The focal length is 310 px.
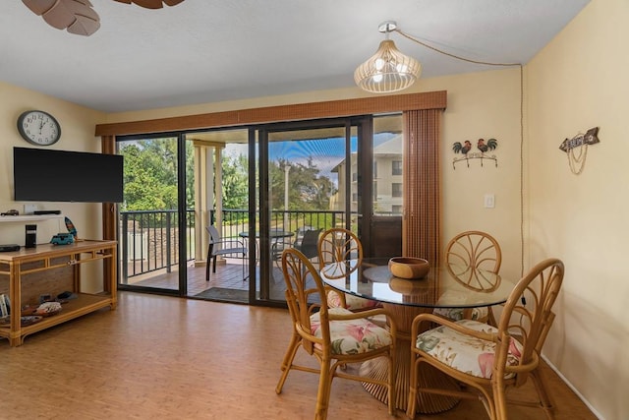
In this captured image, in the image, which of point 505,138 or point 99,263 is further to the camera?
point 99,263

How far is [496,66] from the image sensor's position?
2609 mm

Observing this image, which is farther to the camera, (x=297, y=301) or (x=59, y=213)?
(x=59, y=213)

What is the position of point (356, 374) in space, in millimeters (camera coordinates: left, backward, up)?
(-274, -2051, -1077)

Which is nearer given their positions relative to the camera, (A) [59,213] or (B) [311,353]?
(B) [311,353]

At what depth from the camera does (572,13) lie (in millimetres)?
1860

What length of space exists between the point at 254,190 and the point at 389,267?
1.90 m

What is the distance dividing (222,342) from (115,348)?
0.81 metres

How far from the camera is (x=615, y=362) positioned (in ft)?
5.21

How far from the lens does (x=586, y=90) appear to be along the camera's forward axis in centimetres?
180

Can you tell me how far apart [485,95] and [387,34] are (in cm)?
117

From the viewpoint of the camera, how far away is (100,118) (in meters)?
3.87

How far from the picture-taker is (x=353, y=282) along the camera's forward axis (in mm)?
1886

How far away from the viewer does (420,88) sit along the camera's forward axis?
9.33ft

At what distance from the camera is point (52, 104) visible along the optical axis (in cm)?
332

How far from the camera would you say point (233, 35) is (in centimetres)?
211

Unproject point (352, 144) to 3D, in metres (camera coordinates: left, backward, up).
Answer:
(-0.37, -3.09, 0.65)

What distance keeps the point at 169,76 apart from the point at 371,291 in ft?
8.24

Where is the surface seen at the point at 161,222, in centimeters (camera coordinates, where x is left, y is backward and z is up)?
(222, -454, -19)

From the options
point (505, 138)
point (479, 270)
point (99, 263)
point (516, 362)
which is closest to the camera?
point (516, 362)

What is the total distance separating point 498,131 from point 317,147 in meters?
1.63

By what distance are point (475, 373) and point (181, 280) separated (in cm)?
332

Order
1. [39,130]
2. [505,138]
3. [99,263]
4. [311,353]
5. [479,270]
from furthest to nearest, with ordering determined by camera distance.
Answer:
[99,263] > [39,130] > [505,138] > [479,270] > [311,353]
